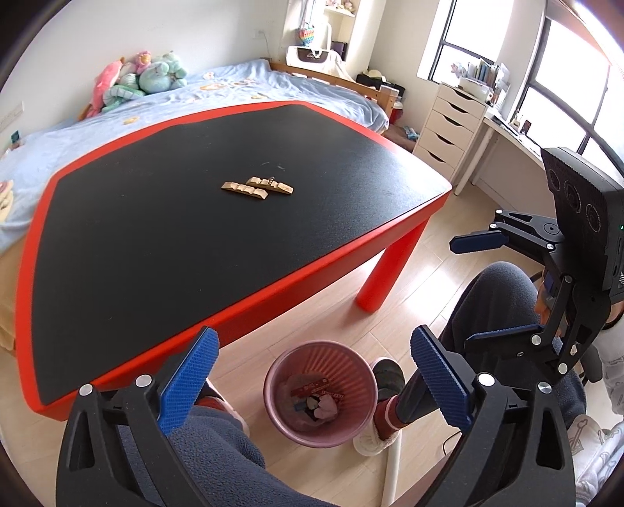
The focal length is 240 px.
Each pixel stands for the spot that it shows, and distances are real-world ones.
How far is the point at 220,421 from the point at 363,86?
4.125 feet

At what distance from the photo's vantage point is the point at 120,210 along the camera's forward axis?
8.74 inches

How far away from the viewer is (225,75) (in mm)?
1083

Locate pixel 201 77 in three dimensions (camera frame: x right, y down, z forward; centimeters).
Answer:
(-70.0, -115.4, 102.5)

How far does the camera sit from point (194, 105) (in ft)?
2.214

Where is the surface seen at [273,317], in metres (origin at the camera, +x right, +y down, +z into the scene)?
(-0.039, 0.051, 0.223)

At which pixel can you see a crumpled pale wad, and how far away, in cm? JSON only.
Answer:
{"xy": [325, 409], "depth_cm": 49.0}

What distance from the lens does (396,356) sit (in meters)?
0.662

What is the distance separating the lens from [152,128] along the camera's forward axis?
38.1cm

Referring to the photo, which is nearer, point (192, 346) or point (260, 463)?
point (192, 346)

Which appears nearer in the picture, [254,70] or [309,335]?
[309,335]

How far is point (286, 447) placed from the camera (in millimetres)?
460

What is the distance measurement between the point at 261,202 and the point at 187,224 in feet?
0.288

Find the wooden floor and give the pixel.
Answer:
(421, 249)

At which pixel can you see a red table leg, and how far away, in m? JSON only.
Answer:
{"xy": [384, 268], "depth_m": 0.606}

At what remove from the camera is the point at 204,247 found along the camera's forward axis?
8.35 inches

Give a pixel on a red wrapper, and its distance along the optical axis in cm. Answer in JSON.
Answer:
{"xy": [307, 389], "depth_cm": 54.2}

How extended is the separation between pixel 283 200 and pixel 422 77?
90.89 inches

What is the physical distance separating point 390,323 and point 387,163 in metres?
0.517

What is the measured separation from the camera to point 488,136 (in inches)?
40.44

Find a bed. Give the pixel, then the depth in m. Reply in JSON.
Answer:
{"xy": [218, 90], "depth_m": 0.851}

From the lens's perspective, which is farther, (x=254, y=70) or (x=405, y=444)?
(x=254, y=70)
